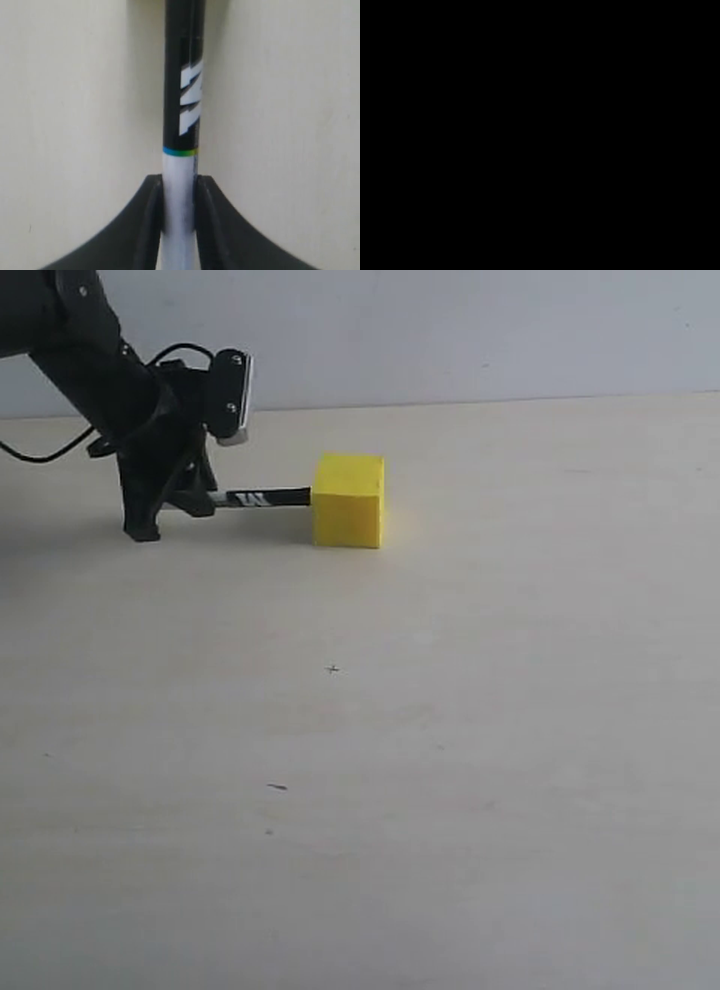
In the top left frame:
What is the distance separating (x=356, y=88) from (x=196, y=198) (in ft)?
0.294

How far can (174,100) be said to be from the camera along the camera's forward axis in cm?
9.5

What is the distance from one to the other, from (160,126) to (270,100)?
6.3 centimetres

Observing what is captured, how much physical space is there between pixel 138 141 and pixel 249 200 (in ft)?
0.238

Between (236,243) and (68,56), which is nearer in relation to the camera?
(236,243)

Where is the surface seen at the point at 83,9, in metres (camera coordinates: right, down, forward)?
(-0.058, -0.069, 0.171)

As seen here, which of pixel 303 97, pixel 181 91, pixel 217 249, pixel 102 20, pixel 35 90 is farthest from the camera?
pixel 35 90

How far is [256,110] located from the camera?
0.144 m

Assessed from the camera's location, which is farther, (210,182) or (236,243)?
(210,182)

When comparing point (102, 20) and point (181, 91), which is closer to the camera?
point (181, 91)

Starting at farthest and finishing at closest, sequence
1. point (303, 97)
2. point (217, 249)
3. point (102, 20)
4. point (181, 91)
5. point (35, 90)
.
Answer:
point (35, 90), point (102, 20), point (303, 97), point (181, 91), point (217, 249)

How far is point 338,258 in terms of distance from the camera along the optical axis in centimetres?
13.9

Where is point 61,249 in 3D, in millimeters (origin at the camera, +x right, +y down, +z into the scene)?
(-84, 91, 201)

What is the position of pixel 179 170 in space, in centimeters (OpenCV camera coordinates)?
(0.0, 1.7, 10.0)

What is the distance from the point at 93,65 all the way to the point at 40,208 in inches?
4.42

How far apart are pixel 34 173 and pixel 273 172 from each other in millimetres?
163

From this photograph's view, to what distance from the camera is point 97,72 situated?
17.3 centimetres

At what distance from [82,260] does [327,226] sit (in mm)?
126

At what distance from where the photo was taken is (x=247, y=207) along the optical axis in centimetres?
15.2

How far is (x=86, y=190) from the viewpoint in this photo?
0.187 metres

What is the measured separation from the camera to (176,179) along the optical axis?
10.1 centimetres

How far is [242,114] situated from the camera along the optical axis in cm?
14.6

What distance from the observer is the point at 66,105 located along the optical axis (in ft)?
0.603
